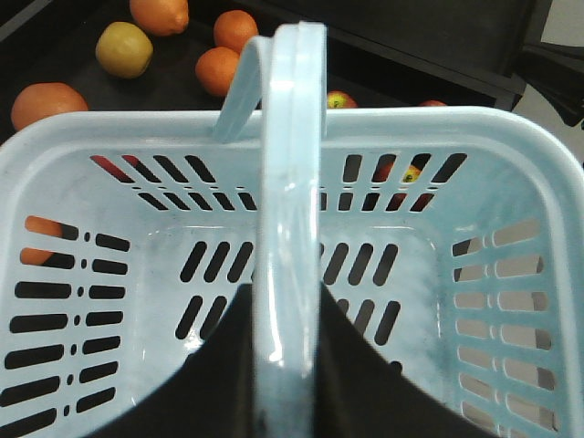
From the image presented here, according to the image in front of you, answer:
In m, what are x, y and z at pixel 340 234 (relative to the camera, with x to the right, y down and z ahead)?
(0.044, 0.026, 0.330)

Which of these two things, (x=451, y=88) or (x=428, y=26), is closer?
(x=451, y=88)

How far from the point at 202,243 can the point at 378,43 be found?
0.510 meters

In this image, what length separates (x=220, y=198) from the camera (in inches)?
12.38

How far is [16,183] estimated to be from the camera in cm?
22.0

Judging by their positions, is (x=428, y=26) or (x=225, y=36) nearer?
(x=225, y=36)

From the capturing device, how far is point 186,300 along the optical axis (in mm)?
328

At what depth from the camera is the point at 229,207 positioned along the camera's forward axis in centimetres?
33.3

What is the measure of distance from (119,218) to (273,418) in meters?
0.245

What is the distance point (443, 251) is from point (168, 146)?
0.200 metres

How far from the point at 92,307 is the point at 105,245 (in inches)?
1.71

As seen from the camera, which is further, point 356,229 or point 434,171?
point 356,229

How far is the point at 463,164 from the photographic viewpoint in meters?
0.231

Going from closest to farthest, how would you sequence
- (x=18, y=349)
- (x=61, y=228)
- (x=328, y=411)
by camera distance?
(x=328, y=411), (x=18, y=349), (x=61, y=228)

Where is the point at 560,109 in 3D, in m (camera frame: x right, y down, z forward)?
(0.232, -0.075, 0.378)

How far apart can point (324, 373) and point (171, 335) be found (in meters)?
0.268

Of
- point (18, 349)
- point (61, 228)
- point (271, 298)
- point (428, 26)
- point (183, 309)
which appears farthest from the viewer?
point (428, 26)

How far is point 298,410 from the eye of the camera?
0.084m

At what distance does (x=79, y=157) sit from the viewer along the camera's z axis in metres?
0.237

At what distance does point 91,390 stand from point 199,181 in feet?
0.467

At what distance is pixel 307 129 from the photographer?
0.342 feet

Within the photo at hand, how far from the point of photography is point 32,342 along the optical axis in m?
0.230

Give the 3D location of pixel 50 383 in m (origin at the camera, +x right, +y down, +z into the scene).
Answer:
(-0.128, 0.102, 0.253)
